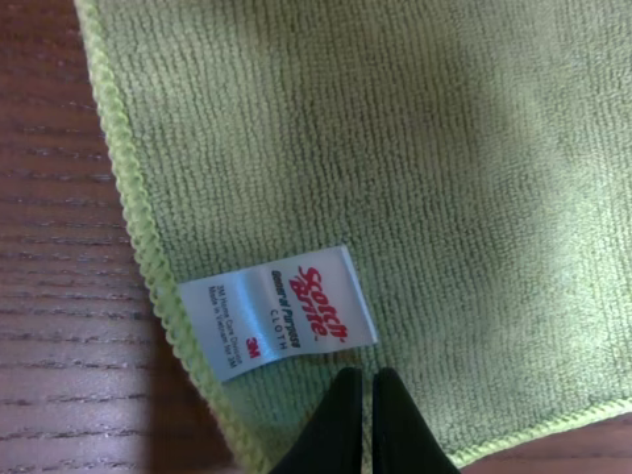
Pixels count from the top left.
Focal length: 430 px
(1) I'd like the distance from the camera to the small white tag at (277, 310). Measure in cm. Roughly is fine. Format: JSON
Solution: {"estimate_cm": 9}
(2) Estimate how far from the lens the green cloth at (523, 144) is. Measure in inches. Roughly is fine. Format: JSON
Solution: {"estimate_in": 4}
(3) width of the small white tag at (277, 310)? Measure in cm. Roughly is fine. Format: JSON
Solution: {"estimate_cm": 2}
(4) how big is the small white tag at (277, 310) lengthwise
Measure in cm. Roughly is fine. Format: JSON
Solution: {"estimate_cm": 4}
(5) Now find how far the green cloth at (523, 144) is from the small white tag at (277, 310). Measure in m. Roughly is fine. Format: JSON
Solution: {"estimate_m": 0.07}
